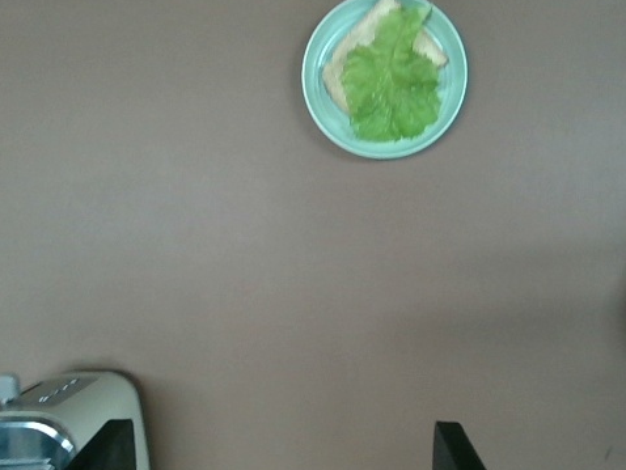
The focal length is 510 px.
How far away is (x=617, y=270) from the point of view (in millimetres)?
635

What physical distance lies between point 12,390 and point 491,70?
2.234 feet

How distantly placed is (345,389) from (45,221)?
0.454m

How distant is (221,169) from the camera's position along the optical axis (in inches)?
25.96

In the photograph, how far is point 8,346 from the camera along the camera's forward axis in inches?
26.76

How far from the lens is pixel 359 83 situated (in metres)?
0.615

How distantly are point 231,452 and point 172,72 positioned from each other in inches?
19.86

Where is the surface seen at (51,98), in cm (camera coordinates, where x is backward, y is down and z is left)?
(-67.0, -17.8, 34.1)

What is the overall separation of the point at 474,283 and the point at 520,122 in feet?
0.688

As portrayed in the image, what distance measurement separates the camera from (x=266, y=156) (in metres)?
0.656

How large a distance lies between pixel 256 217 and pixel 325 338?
7.09 inches

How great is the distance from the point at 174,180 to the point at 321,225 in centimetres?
19.9

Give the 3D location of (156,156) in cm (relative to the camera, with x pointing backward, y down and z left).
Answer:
(-66.4, -10.1, 20.3)

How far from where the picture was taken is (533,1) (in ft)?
2.084

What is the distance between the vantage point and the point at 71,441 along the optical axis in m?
0.508

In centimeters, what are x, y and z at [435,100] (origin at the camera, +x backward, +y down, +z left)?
(-62.7, -16.4, -15.0)

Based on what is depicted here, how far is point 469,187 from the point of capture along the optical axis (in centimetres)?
64.3

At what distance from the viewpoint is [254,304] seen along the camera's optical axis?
660 mm
